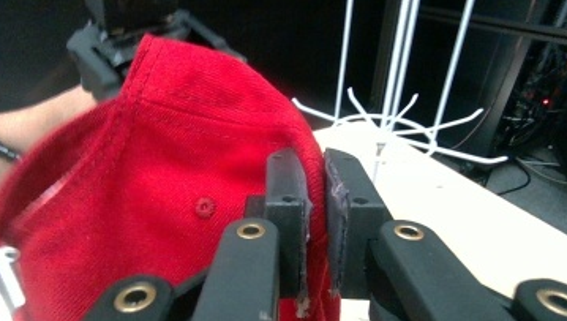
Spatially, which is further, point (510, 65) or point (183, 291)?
point (510, 65)

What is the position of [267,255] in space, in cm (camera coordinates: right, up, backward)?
(-0.3, -1.8, -6.5)

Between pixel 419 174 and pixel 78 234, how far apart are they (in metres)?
0.630

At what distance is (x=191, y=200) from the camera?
0.471 feet

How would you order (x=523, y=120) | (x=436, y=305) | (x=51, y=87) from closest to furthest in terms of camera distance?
(x=436, y=305) < (x=51, y=87) < (x=523, y=120)

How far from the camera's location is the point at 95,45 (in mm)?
188

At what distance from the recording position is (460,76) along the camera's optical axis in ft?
5.507

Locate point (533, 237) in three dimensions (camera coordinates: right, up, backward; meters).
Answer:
(0.378, -0.117, -0.524)

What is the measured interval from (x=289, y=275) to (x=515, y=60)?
5.808 feet

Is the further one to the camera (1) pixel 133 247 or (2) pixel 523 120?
(2) pixel 523 120

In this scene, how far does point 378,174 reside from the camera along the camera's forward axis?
25.86 inches

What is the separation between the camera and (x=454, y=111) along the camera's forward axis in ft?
5.732

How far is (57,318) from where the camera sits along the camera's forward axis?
4.64 inches

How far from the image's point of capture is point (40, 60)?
0.900 metres

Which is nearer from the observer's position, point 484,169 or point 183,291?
point 183,291

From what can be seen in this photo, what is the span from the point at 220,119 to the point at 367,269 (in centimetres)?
8.0

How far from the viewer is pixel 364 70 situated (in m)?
1.687

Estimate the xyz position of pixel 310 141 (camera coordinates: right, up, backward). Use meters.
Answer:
(0.009, 0.007, -0.121)

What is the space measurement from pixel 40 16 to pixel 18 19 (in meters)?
0.049

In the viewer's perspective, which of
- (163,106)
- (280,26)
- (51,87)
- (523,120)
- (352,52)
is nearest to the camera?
(163,106)

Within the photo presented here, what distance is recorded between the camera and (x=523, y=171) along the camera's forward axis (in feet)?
6.053

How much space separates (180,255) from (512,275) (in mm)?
482
